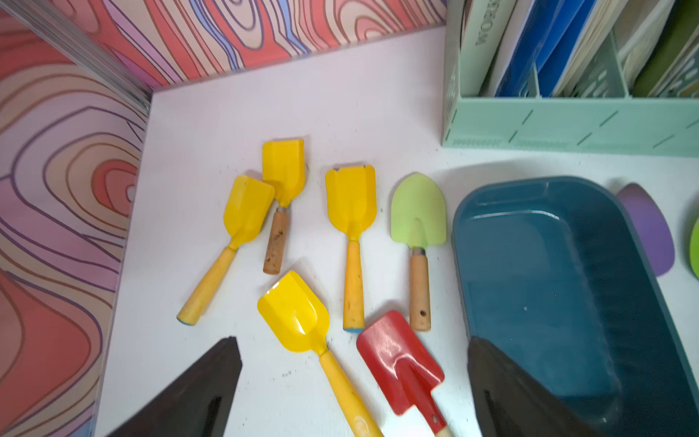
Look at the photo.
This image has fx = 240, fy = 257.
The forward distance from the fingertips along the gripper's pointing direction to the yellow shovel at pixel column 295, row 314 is 16 centimetres.
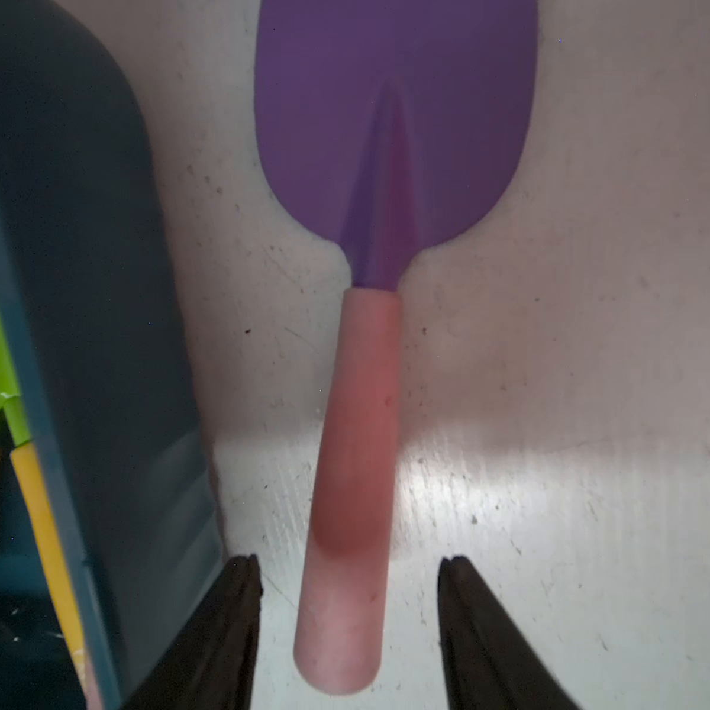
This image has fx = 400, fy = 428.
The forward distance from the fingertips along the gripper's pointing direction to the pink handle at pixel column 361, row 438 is 2 centimetres.
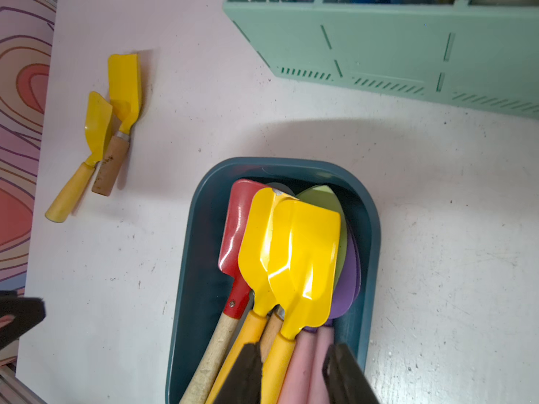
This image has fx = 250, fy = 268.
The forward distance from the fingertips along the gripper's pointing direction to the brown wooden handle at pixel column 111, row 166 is 27 centimetres.
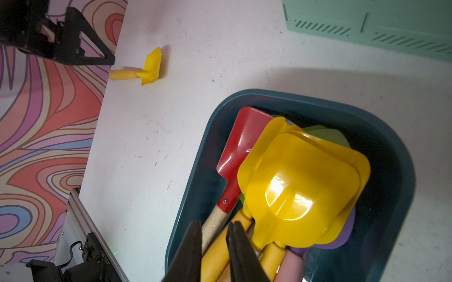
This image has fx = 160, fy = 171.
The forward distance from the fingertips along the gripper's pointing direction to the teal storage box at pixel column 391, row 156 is 3 centimetres.
